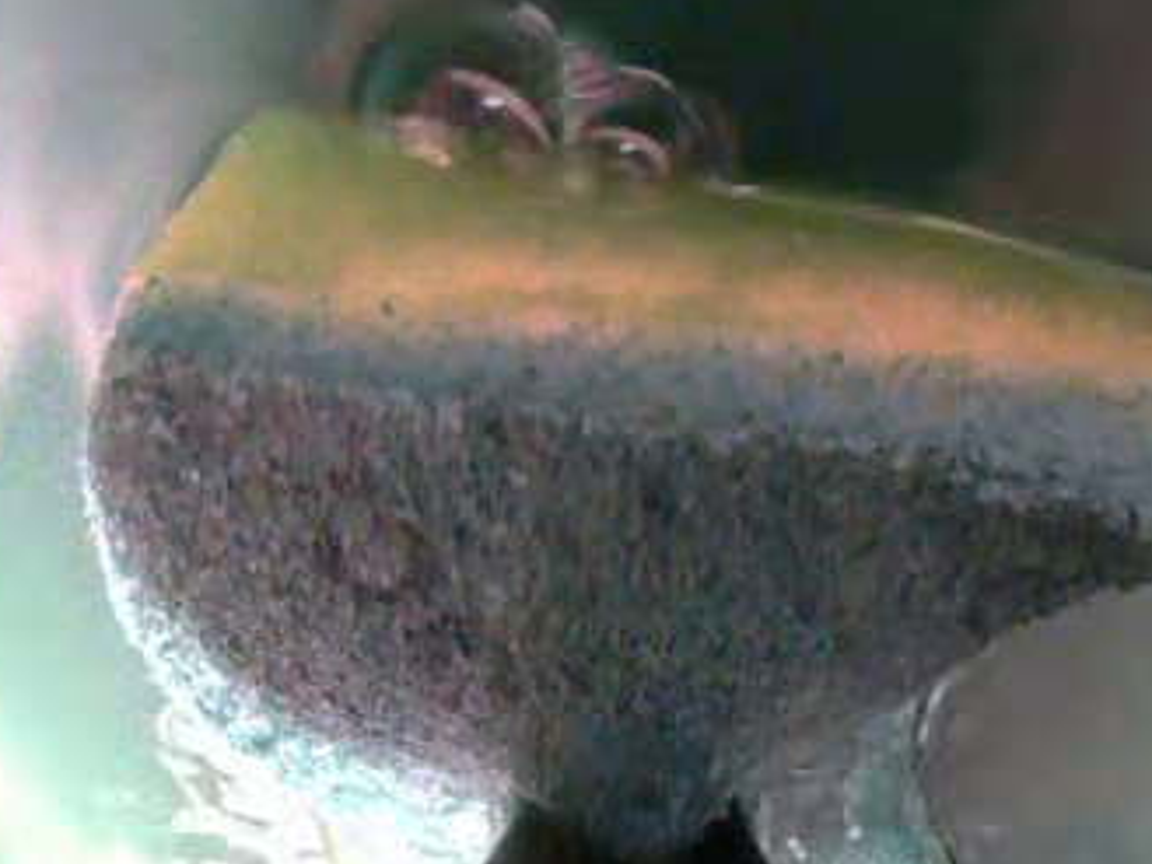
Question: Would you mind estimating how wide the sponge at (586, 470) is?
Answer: 5.0 cm

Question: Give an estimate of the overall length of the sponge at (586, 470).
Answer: 7.1 cm

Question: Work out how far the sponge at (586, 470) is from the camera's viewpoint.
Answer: 7.3 cm

